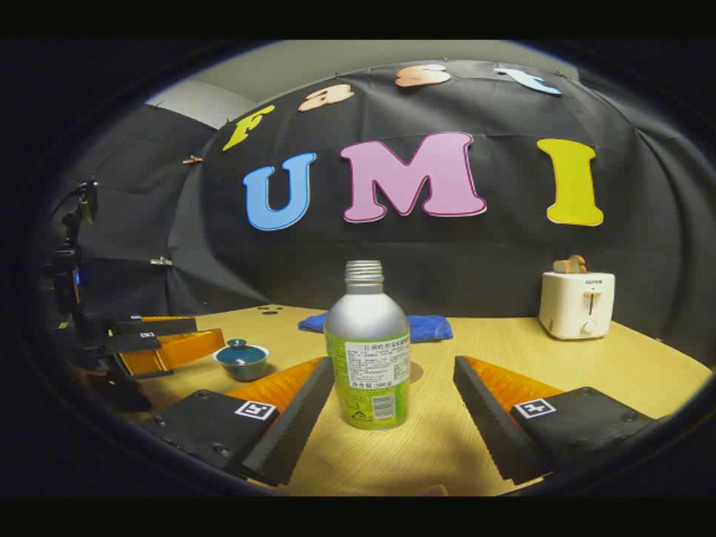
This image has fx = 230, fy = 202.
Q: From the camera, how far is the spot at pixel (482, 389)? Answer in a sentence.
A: Its depth is about 8.4 cm.
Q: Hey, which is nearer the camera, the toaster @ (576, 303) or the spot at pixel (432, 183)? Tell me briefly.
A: the toaster @ (576, 303)
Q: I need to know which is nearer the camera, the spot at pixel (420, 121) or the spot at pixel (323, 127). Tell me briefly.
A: Closer: the spot at pixel (420, 121)
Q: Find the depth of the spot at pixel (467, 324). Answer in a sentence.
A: The depth is 46.3 cm.
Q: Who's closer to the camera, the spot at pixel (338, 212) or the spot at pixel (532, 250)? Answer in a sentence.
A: That's the spot at pixel (532, 250).
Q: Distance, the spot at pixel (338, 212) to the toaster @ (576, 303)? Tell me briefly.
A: 60.3 cm
